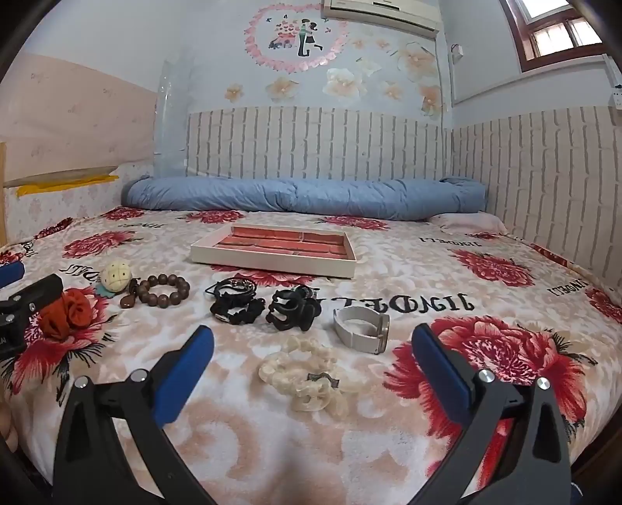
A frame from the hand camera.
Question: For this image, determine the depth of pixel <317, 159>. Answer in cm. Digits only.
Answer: 142.9

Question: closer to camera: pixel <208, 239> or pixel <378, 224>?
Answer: pixel <208, 239>

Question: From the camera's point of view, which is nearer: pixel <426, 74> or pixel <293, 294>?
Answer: pixel <293, 294>

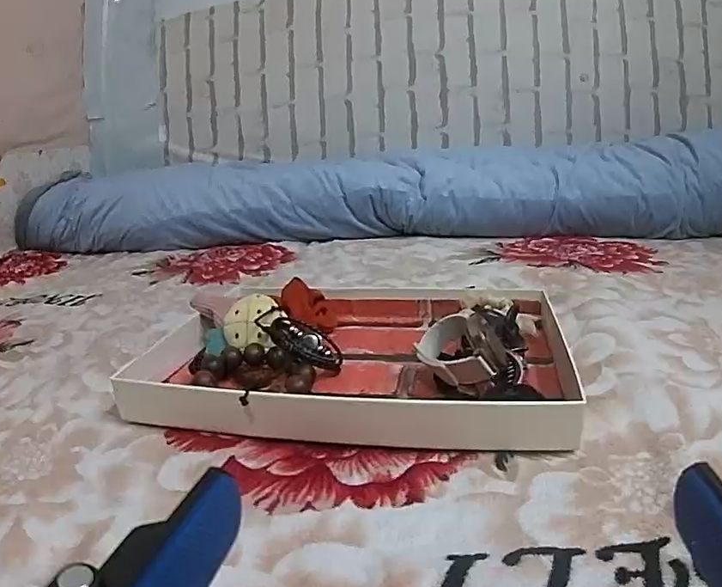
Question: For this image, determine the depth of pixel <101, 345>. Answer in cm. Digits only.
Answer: 52.4

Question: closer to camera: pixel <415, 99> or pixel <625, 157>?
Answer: pixel <625, 157>

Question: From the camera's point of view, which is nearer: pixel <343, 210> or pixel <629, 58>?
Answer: pixel <343, 210>

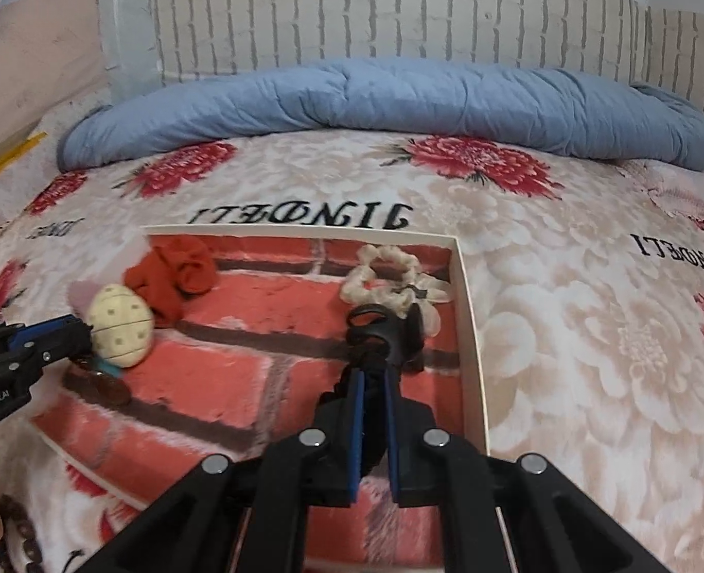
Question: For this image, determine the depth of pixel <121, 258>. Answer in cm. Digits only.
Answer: 26.9

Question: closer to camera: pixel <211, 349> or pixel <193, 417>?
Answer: pixel <193, 417>

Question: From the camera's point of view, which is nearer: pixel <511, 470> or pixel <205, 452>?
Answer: pixel <511, 470>

